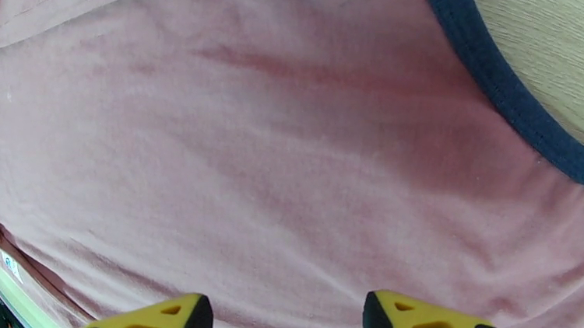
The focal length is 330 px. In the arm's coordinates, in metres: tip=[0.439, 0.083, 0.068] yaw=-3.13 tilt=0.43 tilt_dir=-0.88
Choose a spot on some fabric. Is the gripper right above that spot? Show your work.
Fabric: pixel (273, 135)
Spot straight below the gripper: (323, 236)
Error right in the image ≈ -0.021 m
Error up in the image ≈ 0.046 m
Image right, in the arm's axes = (cos(yaw), sin(yaw)) = (cos(-3.13), sin(-3.13)) = (-1.000, -0.012)
Image up, in the arm's axes = (-sin(yaw), cos(yaw)) = (0.012, -1.000)
Move = error right × image right + error up × image up = -0.021 × (-1.000, -0.012) + 0.046 × (0.012, -1.000) = (0.022, -0.046) m
Target = tip + move = (0.439, 0.083) + (0.022, -0.046) = (0.461, 0.037) m
Length of the move = √(0.022² + (-0.046)²) = 0.051 m
Lined up (within 0.02 m)? 0.051 ≥ 0.02, so no
